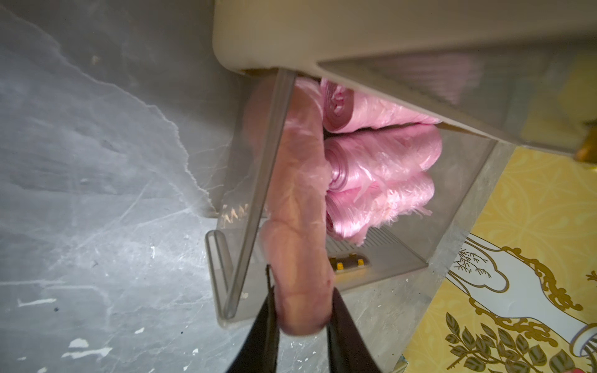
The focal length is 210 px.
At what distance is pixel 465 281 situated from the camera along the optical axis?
0.495 m

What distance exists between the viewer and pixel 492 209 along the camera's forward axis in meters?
0.475

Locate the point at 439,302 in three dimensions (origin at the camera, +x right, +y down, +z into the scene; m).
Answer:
(0.353, 0.288, 0.528)

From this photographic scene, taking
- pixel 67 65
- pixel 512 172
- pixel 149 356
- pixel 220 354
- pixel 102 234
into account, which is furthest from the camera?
pixel 512 172

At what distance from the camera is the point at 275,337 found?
82 millimetres

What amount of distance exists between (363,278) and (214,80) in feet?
0.501

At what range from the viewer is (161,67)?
4.17 inches

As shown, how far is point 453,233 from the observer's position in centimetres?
39.7

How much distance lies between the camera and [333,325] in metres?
0.074

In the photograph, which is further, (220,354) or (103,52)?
(220,354)

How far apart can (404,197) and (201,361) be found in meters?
0.221

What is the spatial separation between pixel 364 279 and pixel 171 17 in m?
0.181

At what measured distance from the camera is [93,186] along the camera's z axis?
109 mm

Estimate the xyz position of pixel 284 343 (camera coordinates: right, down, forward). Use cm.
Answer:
(-1.9, 17.9, 24.5)

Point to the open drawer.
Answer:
(387, 259)

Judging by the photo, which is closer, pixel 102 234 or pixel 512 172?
pixel 102 234

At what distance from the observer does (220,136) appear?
5.17 inches

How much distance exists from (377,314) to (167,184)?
374mm
